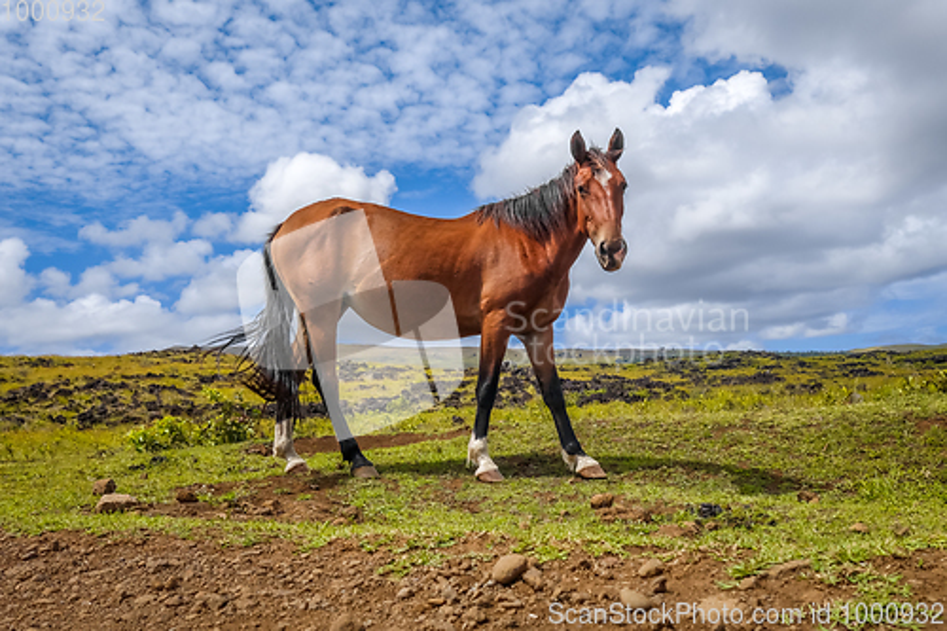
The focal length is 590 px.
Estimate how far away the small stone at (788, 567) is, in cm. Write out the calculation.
Edges: (767, 574), (809, 560)
Real span ~ 24.1 cm
Span in pixels = sqrt((809 - 767)**2 + (574 - 560)**2) = 44 px
Distance = focal length * real span / span in pixels = 590 * 24.1 / 44 = 323.2 cm
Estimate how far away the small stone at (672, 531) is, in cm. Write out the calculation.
Edges: (657, 530), (687, 530)
Real span ~ 22.2 cm
Span in pixels = 687 - 657 = 30 px
Distance = focal length * real span / span in pixels = 590 * 22.2 / 30 = 436.6 cm
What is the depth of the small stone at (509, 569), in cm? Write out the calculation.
Edges: (491, 569), (527, 569)
Real span ~ 19.9 cm
Span in pixels = 527 - 491 = 36 px
Distance = focal length * real span / span in pixels = 590 * 19.9 / 36 = 326.1 cm
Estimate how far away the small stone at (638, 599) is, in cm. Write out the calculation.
Edges: (619, 595), (653, 605)
Real span ~ 17.7 cm
Span in pixels = sqrt((653 - 619)**2 + (605 - 595)**2) = 35 px
Distance = focal length * real span / span in pixels = 590 * 17.7 / 35 = 298.4 cm
